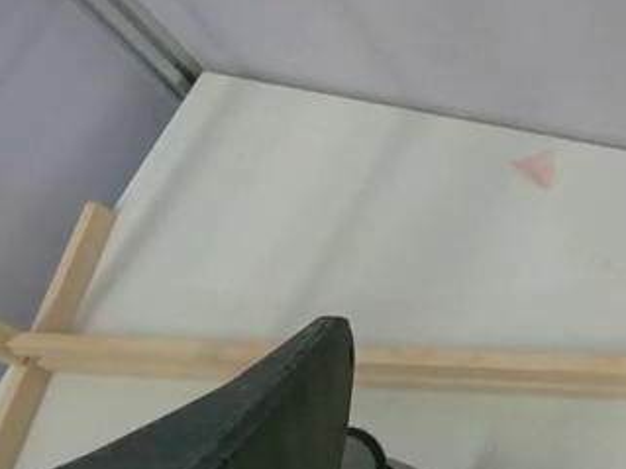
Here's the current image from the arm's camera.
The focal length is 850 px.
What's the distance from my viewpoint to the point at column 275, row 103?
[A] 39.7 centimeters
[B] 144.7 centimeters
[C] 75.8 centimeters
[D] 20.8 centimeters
[C] 75.8 centimeters

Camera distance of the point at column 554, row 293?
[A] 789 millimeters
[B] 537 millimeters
[B] 537 millimeters

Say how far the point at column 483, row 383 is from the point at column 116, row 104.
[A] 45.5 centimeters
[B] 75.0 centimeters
[A] 45.5 centimeters

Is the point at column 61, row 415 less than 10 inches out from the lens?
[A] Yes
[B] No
[B] No

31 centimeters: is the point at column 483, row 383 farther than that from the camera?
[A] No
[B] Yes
[B] Yes

